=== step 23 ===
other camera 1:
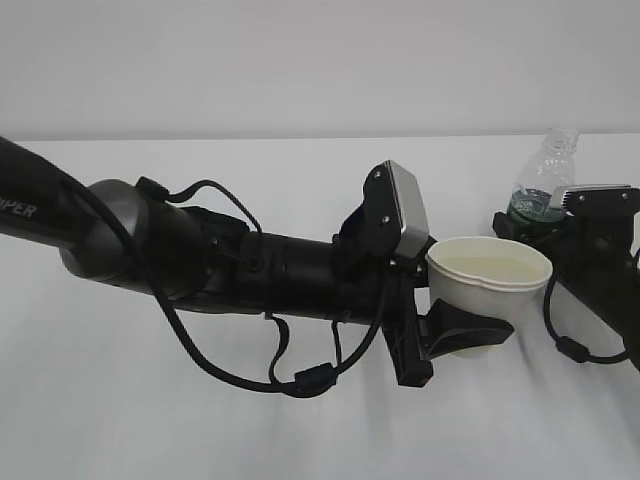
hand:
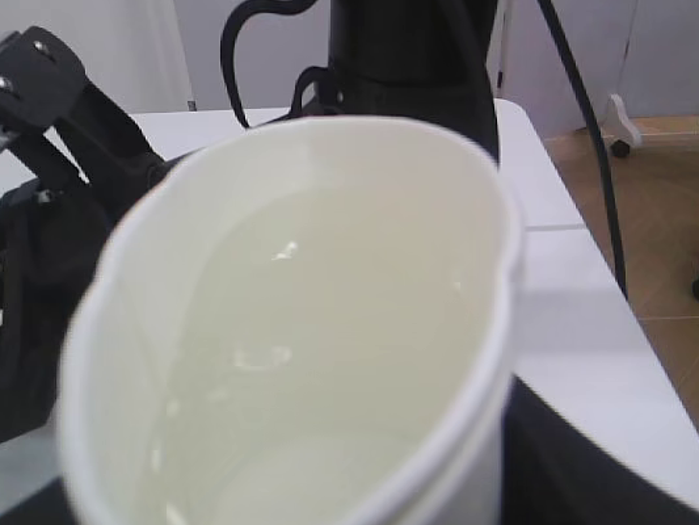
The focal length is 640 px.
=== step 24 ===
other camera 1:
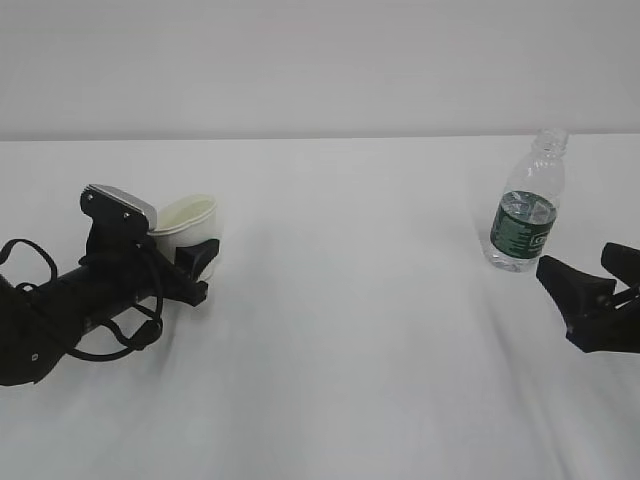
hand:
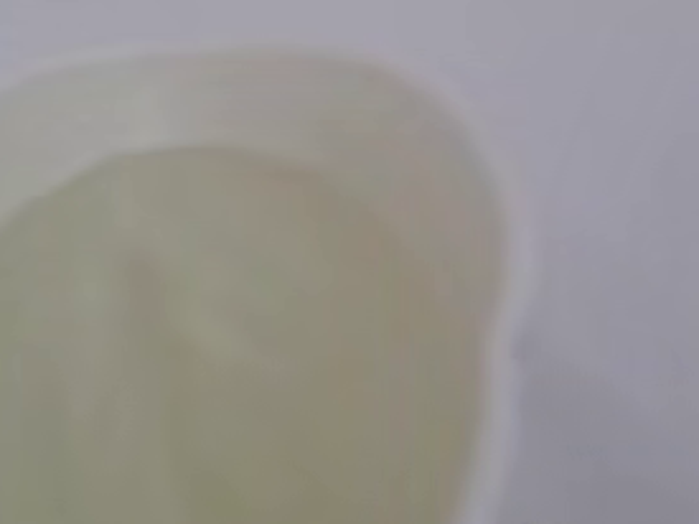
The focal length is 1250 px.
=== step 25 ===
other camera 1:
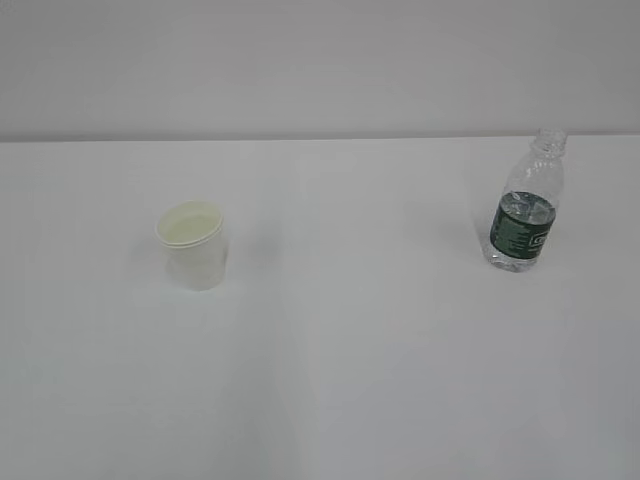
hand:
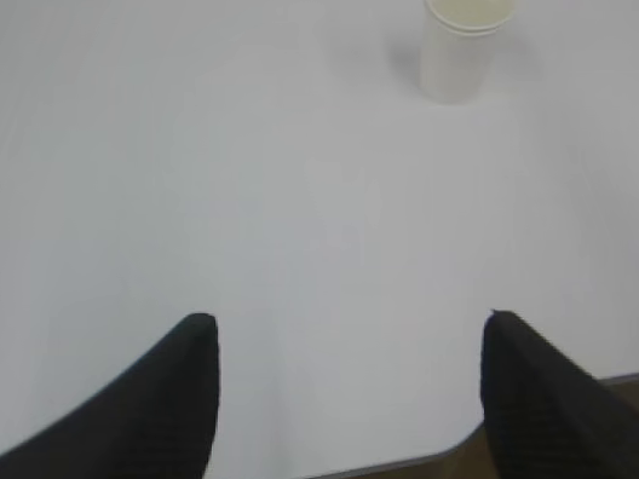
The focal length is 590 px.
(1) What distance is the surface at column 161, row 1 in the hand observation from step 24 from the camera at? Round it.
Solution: Close to 0.30 metres.
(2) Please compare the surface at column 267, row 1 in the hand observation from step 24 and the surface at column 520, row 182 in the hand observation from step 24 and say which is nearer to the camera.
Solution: Pretty sure it's the surface at column 520, row 182 in the hand observation from step 24.
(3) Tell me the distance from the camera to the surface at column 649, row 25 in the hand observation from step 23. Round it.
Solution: Roughly 1.67 metres from the viewpoint.
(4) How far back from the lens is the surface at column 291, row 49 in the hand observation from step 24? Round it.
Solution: Approximately 0.27 metres.
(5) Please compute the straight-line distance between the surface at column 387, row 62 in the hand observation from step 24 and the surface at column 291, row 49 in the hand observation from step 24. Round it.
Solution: About 0.02 metres, straight-line.
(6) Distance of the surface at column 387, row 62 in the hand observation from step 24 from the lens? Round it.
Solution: 0.27 metres or so.
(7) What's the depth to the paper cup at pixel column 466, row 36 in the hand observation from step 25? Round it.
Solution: Maybe 0.41 metres.
